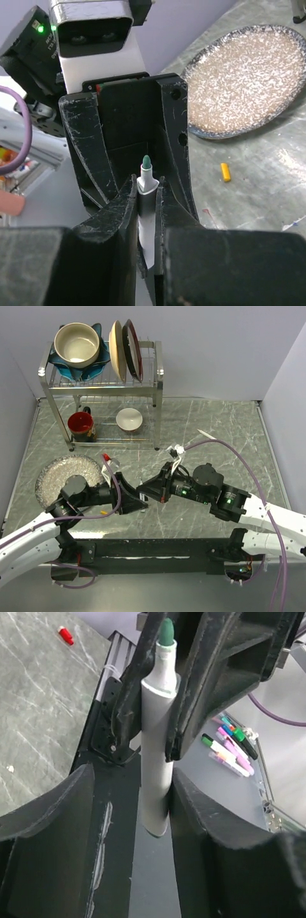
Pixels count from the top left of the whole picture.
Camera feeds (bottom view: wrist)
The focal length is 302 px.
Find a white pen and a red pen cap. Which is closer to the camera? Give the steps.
White pen: at (156, 727), depth: about 9.4 cm
Red pen cap: at (65, 635), depth: about 57.7 cm
Depths: 9.4 < 57.7
Answer: white pen
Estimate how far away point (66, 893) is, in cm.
8.9
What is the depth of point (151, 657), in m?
0.09
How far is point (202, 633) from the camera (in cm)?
9.3
